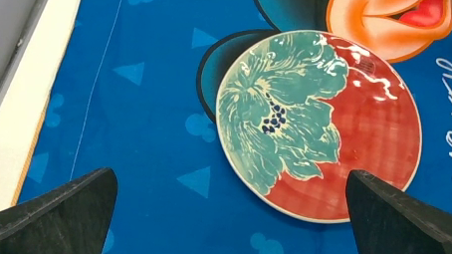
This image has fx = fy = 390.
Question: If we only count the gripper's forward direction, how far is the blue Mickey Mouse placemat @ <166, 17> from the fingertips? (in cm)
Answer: 31.4 cm

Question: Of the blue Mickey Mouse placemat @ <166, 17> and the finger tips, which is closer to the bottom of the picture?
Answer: the finger tips

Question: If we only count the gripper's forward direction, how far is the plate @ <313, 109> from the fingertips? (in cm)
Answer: 20.6 cm

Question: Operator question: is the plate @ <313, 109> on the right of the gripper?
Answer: yes

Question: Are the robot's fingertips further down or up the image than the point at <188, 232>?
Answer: up

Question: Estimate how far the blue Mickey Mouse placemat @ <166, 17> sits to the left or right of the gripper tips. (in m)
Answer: 0.090 m to the left

